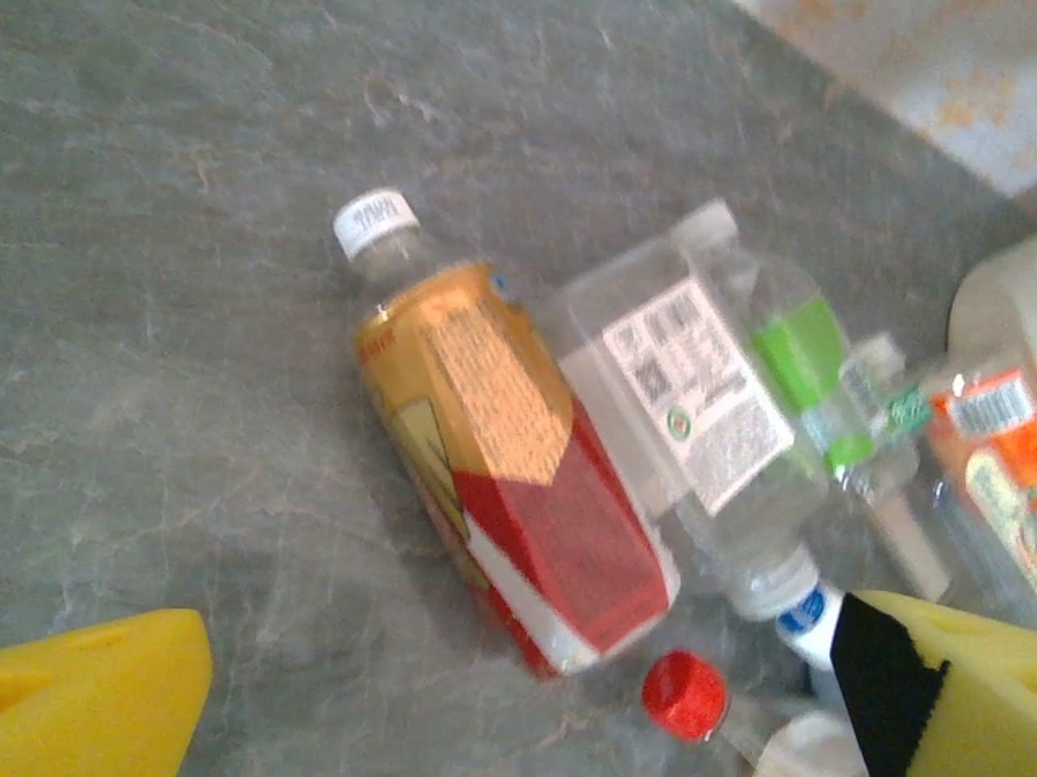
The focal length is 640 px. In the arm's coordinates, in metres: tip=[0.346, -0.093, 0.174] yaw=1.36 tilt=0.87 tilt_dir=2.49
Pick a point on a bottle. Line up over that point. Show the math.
Bottle: at (541, 530)
Spot straight below the gripper: (327, 607)
Offset right in the image ≈ 0.055 m
Offset up in the image ≈ 0.024 m
Image right, in the arm's axes = (cos(yaw), sin(yaw)) = (cos(1.36), sin(1.36)) = (0.209, 0.978)
Image up, in the arm's axes = (-sin(yaw), cos(yaw)) = (-0.978, 0.209)
Move = offset right * image right + offset up * image up = 0.055 * (0.209, 0.978) + 0.024 * (-0.978, 0.209) = (-0.012, 0.059) m
Target = tip + move = (0.346, -0.093) + (-0.012, 0.059) = (0.334, -0.034) m
Distance to move = sqrt((-0.012)^2 + 0.059^2) = 0.060 m
Lined up to begin with (within 0.02 m)? 0.060 >= 0.02, so no
